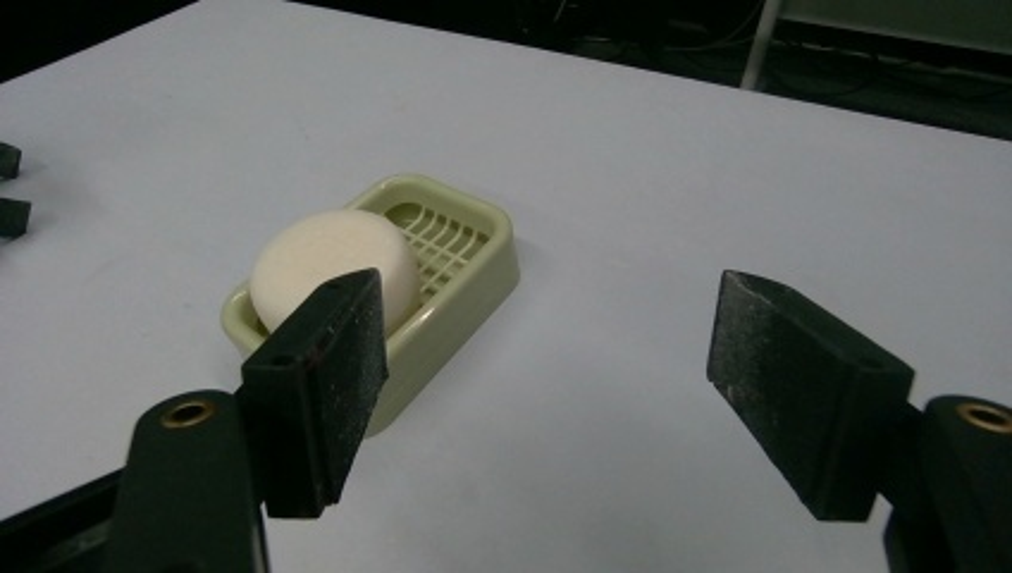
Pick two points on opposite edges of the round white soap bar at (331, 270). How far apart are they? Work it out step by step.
Actual span ≈ 6.4 cm
Edge pixels: (254, 269), (416, 273)
Span in the image = sqrt((416 - 254)^2 + (273 - 269)^2) = 162 px
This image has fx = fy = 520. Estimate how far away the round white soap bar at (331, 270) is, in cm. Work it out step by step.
Depth = focal length * actual span / span in the image = 520 * 6.4 / 162 = 20.5 cm
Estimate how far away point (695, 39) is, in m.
1.594
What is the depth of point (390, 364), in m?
0.197
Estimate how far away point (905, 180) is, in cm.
28.6
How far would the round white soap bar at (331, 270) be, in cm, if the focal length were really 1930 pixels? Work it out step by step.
Depth = focal length * actual span / span in the image = 1930 * 6.4 / 162 = 76.2 cm
